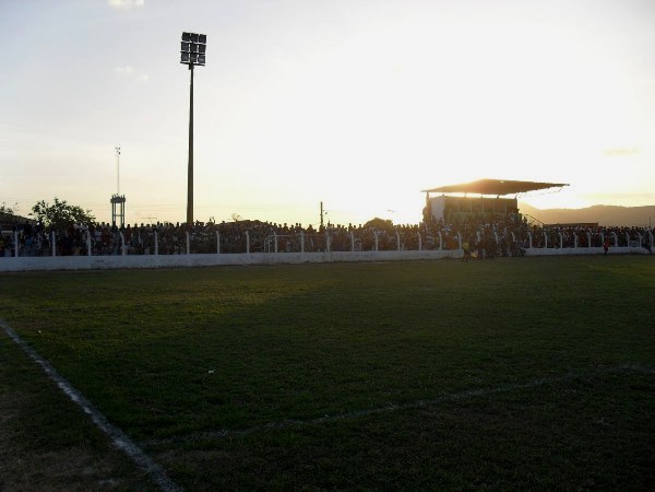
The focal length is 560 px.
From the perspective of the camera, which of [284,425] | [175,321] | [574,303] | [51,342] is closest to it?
[284,425]

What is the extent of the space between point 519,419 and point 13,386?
5017 mm

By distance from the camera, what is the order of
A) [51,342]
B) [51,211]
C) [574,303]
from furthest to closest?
[51,211] > [574,303] > [51,342]

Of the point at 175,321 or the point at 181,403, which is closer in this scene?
the point at 181,403

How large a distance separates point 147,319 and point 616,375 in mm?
7742

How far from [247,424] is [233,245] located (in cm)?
2509

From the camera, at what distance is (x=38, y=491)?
3531 millimetres

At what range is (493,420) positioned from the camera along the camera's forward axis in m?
4.82

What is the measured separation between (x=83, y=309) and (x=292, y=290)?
5.71 m

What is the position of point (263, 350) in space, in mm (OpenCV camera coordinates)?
(-862, 1407, 7551)

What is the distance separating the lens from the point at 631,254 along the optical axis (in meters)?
43.8

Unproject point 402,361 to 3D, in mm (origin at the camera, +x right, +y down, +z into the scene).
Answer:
(922, 1420, 6898)

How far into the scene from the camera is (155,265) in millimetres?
26641

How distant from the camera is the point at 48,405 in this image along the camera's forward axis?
5.21 metres

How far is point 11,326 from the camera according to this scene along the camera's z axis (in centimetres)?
971

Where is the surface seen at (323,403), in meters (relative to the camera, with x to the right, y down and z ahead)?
(-0.04, 1.47, 5.20)

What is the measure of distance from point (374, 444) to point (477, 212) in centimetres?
5475

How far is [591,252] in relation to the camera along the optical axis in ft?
144

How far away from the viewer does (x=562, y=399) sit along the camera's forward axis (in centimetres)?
537

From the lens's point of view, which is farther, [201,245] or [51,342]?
[201,245]

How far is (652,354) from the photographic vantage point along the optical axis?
7.15 meters

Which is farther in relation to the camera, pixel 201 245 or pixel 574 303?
pixel 201 245

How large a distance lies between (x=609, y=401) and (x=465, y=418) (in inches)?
60.3
